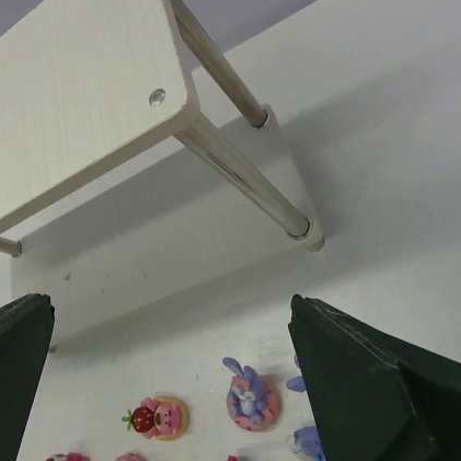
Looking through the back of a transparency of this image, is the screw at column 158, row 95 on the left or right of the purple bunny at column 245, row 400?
Right
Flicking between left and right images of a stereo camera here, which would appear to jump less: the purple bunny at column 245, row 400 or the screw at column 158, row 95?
The purple bunny
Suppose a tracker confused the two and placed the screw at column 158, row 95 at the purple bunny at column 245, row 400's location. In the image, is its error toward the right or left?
Right
